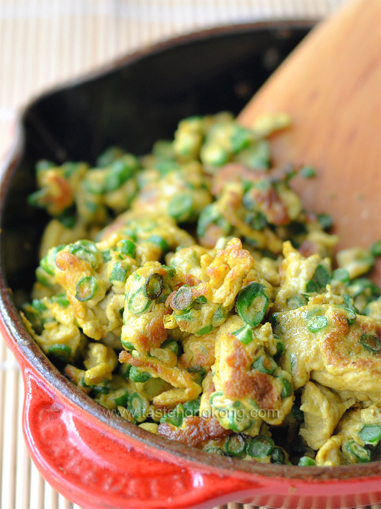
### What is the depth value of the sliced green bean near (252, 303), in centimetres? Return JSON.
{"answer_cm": 19.2}

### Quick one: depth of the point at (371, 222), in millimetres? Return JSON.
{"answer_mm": 251}

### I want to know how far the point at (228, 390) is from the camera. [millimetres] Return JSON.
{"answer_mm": 178}

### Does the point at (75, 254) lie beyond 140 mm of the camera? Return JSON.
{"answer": true}

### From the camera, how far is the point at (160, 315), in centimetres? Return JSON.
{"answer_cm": 19.1}

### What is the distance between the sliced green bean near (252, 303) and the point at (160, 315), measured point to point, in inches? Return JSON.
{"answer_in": 0.9}

